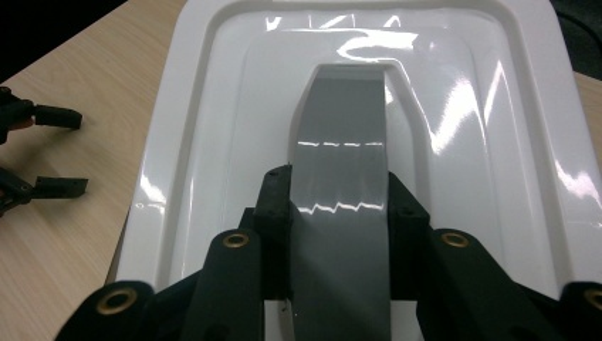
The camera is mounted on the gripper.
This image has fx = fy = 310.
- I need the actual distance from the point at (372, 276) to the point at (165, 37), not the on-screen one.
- The point at (372, 276) and the point at (165, 37) sit about 45.3 cm from each other.
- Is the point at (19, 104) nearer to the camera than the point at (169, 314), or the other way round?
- Depth-wise, of the point at (169, 314) and the point at (19, 104), the nearer is the point at (169, 314).
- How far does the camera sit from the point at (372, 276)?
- The point at (372, 276) is at a depth of 7.3 cm.
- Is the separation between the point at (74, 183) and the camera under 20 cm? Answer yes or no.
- No
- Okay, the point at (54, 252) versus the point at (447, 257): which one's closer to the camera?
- When the point at (54, 252) and the point at (447, 257) are compared by distance to the camera, the closer is the point at (447, 257).
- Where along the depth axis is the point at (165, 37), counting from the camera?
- The z-distance from the camera to the point at (165, 37) is 42.2 cm.
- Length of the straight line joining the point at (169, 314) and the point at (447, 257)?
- The real-world distance between the point at (169, 314) and the point at (447, 257) is approximately 5.9 cm.
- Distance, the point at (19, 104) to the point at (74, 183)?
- The point at (74, 183) lies at a distance from the point at (19, 104) of about 10.2 cm.
